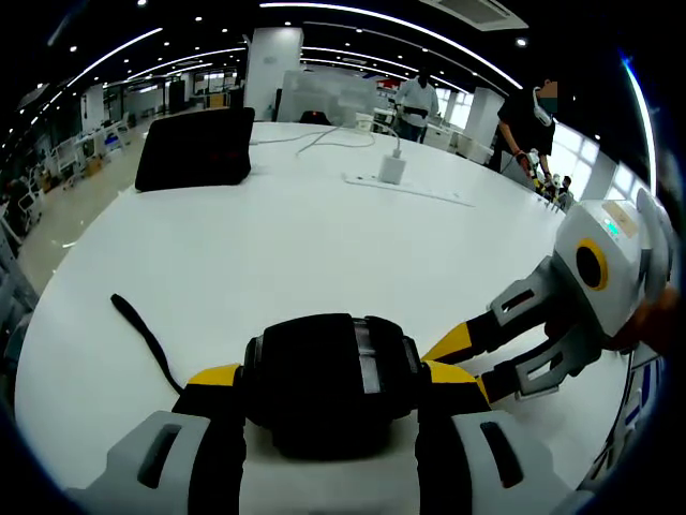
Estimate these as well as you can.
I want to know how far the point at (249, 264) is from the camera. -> About 221mm.
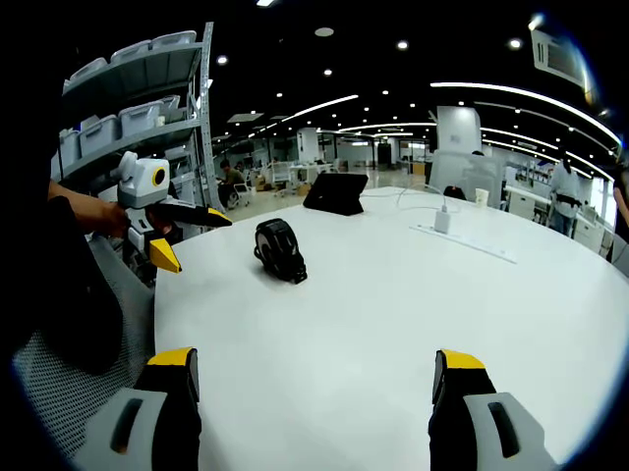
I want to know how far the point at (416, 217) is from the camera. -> About 568mm.
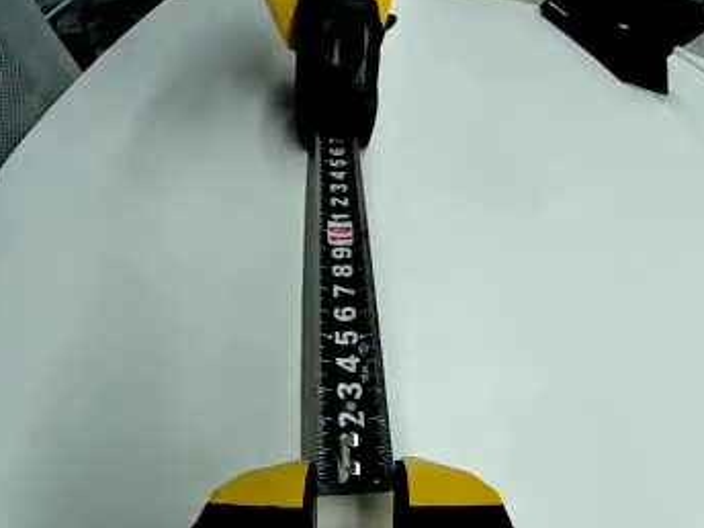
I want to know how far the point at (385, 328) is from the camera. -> About 168mm.
